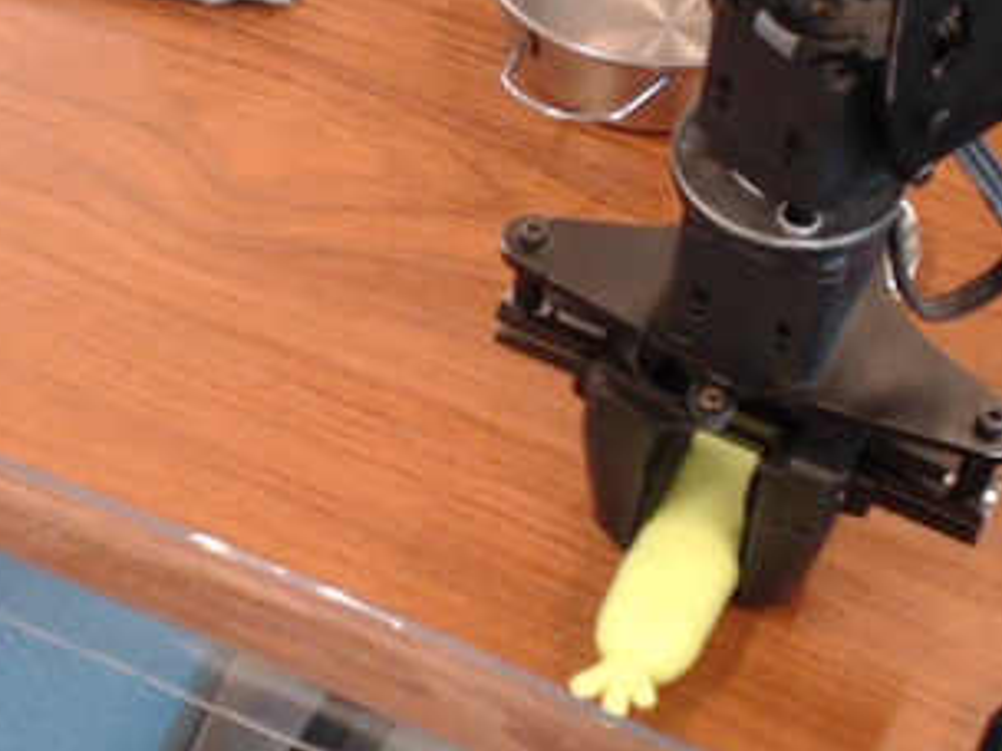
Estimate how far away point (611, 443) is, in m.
0.381
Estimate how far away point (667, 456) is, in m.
0.397
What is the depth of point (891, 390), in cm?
35.7
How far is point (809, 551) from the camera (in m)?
0.375
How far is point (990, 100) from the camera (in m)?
0.315
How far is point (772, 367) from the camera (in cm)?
35.1
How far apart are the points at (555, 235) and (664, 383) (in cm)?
3.5
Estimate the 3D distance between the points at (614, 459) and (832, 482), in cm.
4.5
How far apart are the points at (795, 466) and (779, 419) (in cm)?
1.3
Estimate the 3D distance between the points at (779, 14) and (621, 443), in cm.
10.9
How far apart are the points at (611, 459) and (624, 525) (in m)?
0.021
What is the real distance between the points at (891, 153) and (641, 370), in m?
0.085
